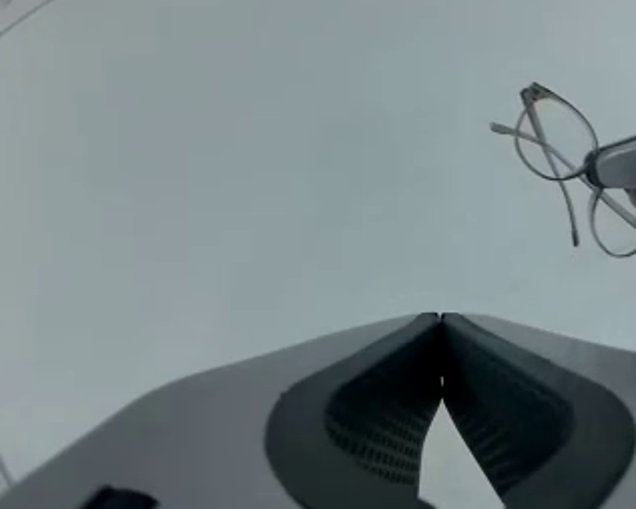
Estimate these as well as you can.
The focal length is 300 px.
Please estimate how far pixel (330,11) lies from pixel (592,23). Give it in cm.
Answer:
61.2 centimeters.
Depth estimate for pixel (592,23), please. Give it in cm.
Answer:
34.6 centimeters.
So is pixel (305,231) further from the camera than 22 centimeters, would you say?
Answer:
Yes.
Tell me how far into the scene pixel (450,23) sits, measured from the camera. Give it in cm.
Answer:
42.5 centimeters.
